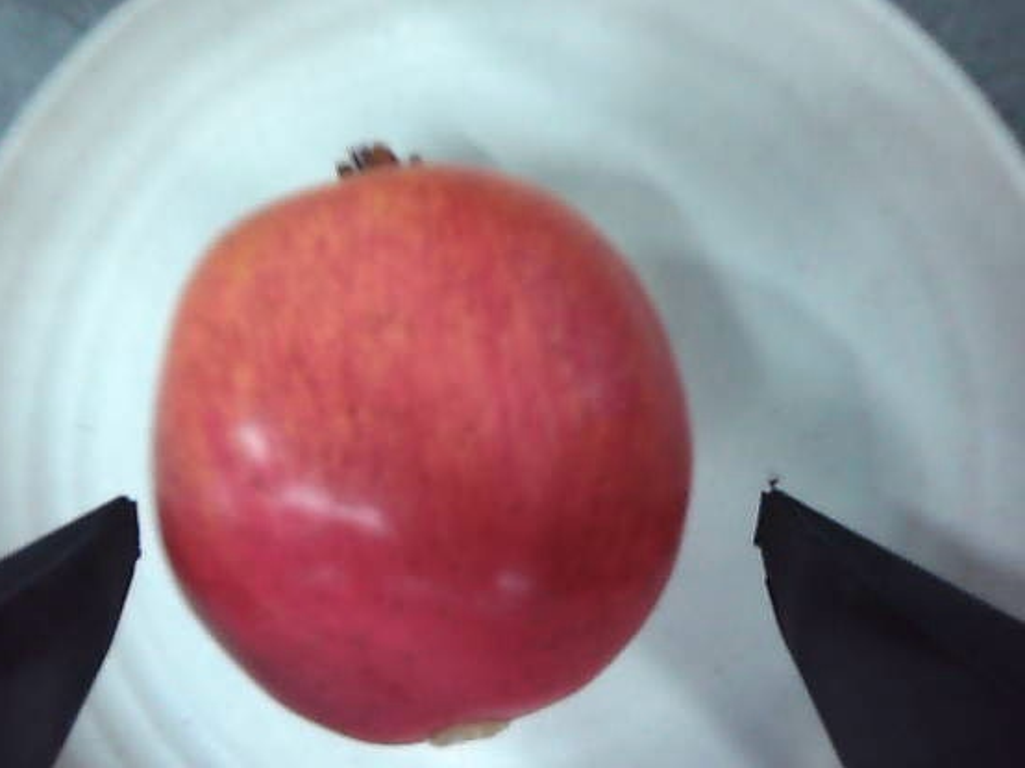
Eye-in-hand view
<question>Which one is deeper in the image, the pomegranate at (424, 454) or the plate at (877, 213)?</question>
<answer>the plate</answer>
<question>Would a ruler show the pomegranate at (424, 454) as wider than 0.05 m? (Y/N)</question>
<answer>Y</answer>
